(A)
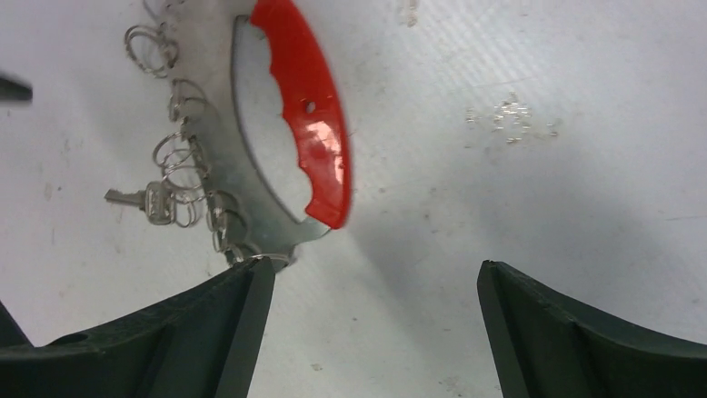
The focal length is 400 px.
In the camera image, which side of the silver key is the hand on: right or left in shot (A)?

right

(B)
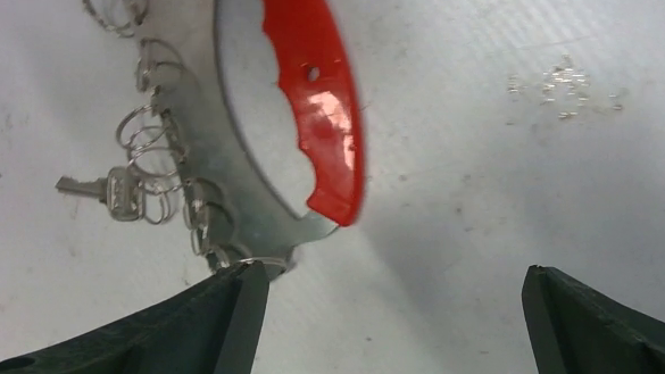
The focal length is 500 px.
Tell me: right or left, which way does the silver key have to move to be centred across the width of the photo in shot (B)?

right

